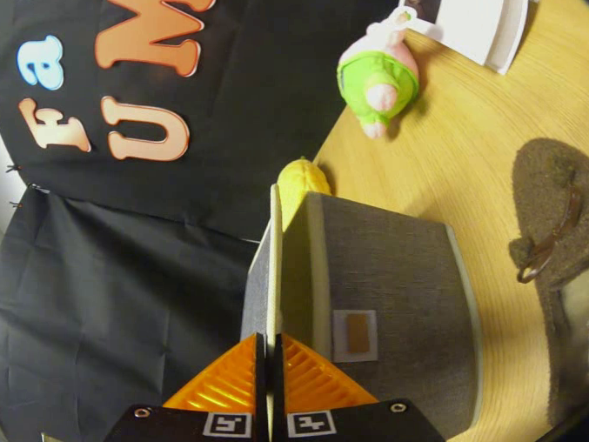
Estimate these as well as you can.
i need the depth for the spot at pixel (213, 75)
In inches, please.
24.3in

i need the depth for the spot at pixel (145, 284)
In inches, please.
38.1in

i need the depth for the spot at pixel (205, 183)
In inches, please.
39.6in

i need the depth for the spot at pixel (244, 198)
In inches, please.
42.2in

